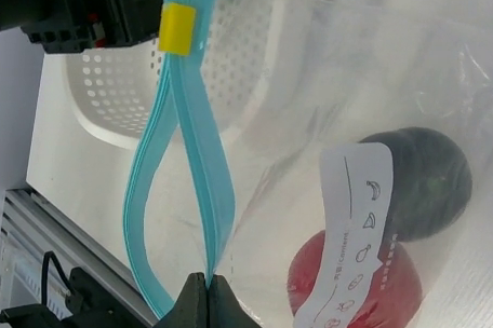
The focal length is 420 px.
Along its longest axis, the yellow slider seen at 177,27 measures 1.4cm.
